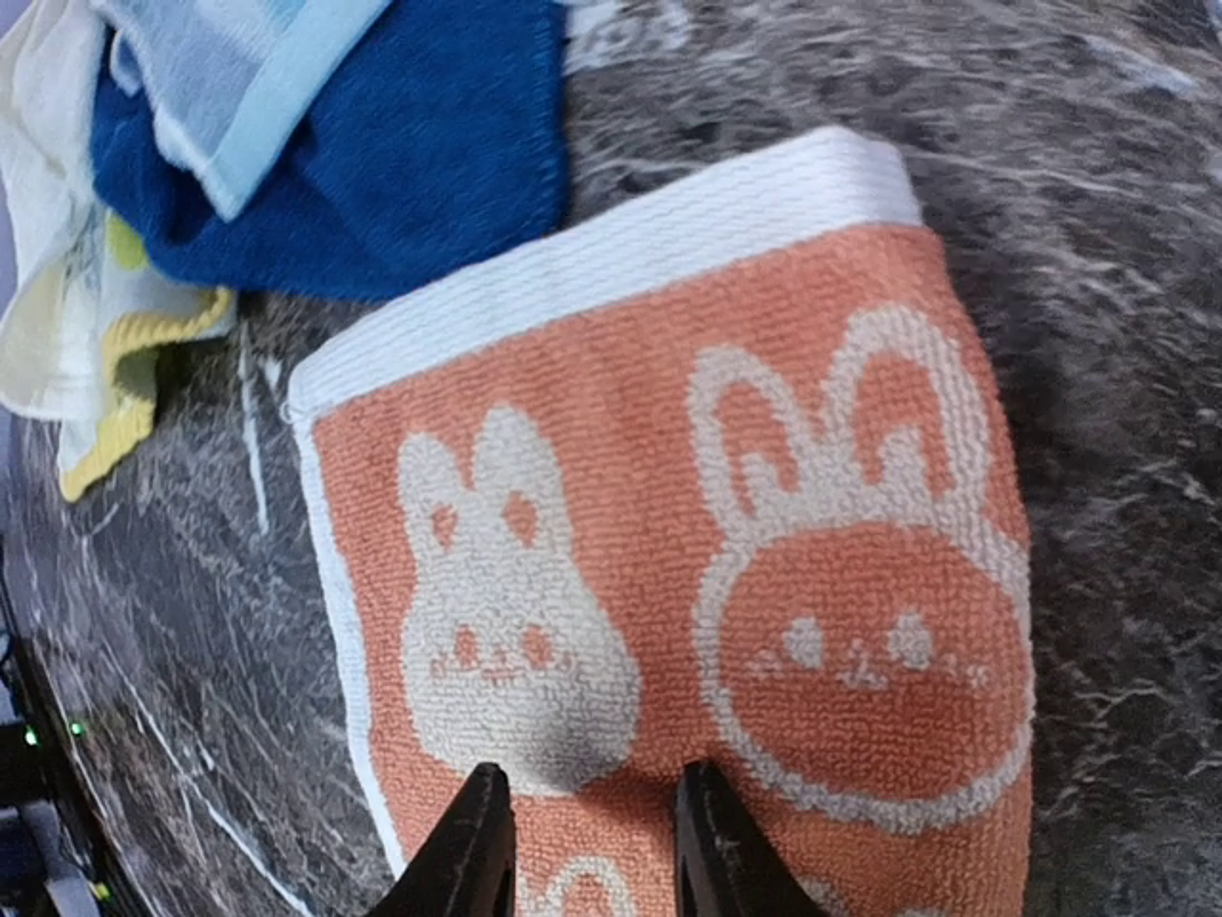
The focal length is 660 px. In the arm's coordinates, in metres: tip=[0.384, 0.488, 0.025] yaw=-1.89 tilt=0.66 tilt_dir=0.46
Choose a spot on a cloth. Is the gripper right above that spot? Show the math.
Cloth: at (659, 486)
Spot straight below the gripper: (606, 782)
Gap right in the picture ≈ 0.010 m
Gap up in the picture ≈ 0.047 m
Picture right, in the arm's axes = (cos(yaw), sin(yaw)) = (cos(-1.89), sin(-1.89)) = (-0.314, -0.949)
Picture up, in the arm's axes = (-sin(yaw), cos(yaw)) = (0.949, -0.314)
Move = gap right * picture right + gap up * picture up = 0.010 * (-0.314, -0.949) + 0.047 * (0.949, -0.314) = (0.041, -0.024) m
Goal = tip + move = (0.384, 0.488) + (0.041, -0.024) = (0.425, 0.464) m
Length of the move = sqrt(0.041^2 + (-0.024)^2) = 0.048 m
Lined up (within 0.02 m)? 0.048 >= 0.02, so no
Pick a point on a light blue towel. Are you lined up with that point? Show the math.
Light blue towel: at (231, 71)
Spot straight below the gripper: (606, 782)
Gap right in the picture ≈ -0.079 m
Gap up in the picture ≈ 0.138 m
Picture right, in the arm's axes = (cos(yaw), sin(yaw)) = (cos(-1.89), sin(-1.89)) = (-0.314, -0.949)
Picture up, in the arm's axes = (-sin(yaw), cos(yaw)) = (0.949, -0.314)
Move = gap right * picture right + gap up * picture up = -0.079 * (-0.314, -0.949) + 0.138 * (0.949, -0.314) = (0.156, 0.032) m
Goal = tip + move = (0.384, 0.488) + (0.156, 0.032) = (0.540, 0.520) m
Length of the move = sqrt(0.156^2 + 0.032^2) = 0.159 m
Lined up (within 0.02 m)? 0.159 >= 0.02, so no
